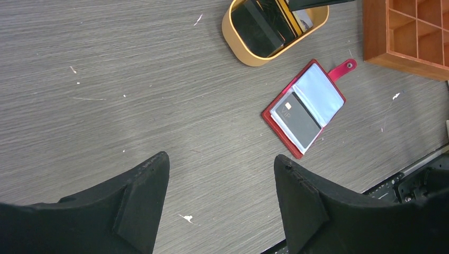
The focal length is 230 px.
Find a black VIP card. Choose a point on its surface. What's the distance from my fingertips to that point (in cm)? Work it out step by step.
Where the fingertips would meet: pixel (220, 155), depth ≈ 14.9 cm
Black VIP card: pixel (296, 117), depth ≈ 38.3 cm
Forward = object depth − fingertip depth = 38.3 − 14.9 = 23.4 cm
Right of the fingertips ≈ 12.4 cm
Down from the fingertips ≈ -3.6 cm
Total distance = √(forward² + right² + down²) = √(23.4² + 12.4² + (-3.6)²) = 26.7 cm
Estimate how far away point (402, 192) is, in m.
0.465
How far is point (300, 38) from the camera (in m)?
0.354
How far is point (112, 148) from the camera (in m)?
0.294
